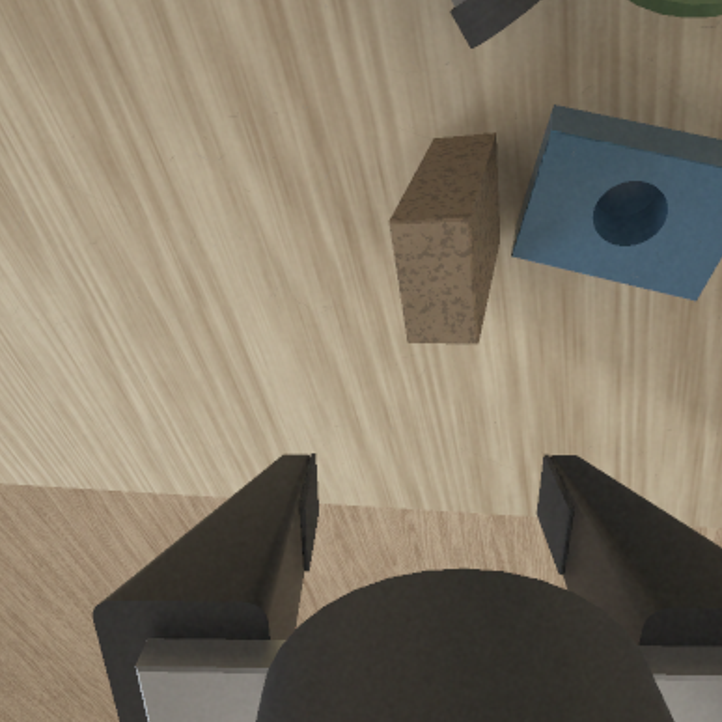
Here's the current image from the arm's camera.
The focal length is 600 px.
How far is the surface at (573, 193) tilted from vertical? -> ~90°.
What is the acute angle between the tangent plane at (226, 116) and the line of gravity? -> ~90°.
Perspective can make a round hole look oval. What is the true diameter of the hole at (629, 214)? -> ~2.5 cm.
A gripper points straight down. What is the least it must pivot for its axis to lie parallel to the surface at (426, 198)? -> ~0°.
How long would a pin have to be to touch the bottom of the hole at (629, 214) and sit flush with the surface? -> ~2.7 cm.
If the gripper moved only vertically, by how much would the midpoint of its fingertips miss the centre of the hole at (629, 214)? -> ~5.2 cm.
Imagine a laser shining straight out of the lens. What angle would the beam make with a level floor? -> ~49°.
